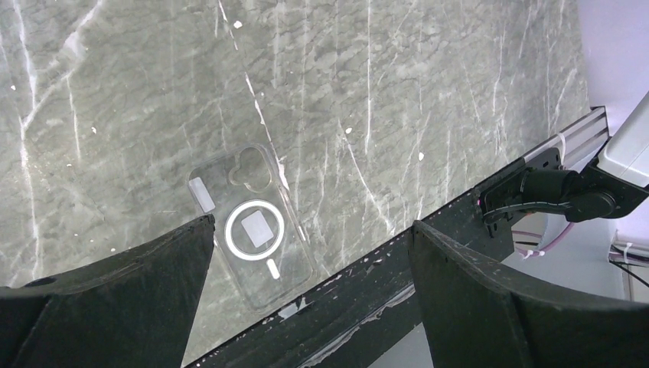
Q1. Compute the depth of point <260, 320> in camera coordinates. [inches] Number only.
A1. 12.2

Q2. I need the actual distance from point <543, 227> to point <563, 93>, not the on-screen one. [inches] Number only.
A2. 8.9

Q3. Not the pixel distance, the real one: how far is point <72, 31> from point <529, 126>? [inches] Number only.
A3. 22.1

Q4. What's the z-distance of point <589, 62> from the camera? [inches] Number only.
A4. 23.3

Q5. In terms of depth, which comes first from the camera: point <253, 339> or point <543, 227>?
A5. point <253, 339>

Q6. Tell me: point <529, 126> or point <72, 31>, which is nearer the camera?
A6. point <72, 31>

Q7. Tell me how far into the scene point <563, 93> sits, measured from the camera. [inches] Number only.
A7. 21.4

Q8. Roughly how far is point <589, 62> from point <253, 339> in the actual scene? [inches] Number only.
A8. 28.2

